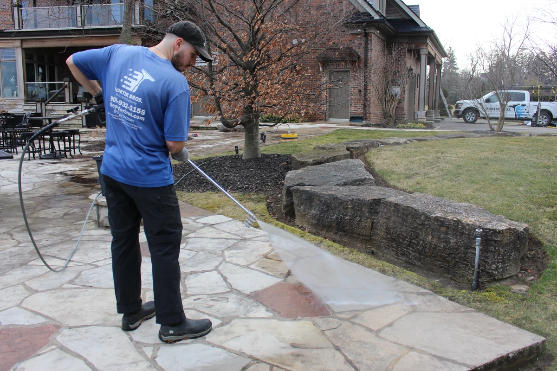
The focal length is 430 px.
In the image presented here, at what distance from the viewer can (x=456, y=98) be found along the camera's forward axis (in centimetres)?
4581

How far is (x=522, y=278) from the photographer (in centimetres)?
322

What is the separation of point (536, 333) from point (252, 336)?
1664 mm

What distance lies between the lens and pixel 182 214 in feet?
17.1

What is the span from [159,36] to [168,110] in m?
7.86

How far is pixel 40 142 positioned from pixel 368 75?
942 cm

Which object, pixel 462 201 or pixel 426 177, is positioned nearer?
pixel 462 201

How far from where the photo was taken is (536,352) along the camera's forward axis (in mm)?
2354

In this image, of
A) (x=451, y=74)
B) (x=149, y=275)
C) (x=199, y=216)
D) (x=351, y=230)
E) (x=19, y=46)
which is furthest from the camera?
(x=451, y=74)

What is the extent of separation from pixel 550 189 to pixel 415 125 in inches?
500

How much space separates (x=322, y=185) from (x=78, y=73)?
2.94 m

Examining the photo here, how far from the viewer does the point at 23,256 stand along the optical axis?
3838mm

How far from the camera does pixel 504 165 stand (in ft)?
18.9

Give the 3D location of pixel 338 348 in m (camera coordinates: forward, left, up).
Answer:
(2.37, -0.33, -0.89)

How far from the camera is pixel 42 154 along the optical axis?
1096 cm

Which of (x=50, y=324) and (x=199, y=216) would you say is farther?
(x=199, y=216)

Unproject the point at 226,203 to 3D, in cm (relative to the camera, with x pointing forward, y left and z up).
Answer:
(568, 69, -23)

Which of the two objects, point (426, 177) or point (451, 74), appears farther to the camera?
point (451, 74)

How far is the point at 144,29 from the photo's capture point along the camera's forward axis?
38.0ft

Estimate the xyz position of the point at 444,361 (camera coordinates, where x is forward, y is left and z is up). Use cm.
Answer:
(221, -85, -90)

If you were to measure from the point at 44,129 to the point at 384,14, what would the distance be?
67.5 ft

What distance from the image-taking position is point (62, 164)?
9.37 metres

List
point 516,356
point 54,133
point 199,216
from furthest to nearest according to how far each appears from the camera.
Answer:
point 54,133
point 199,216
point 516,356
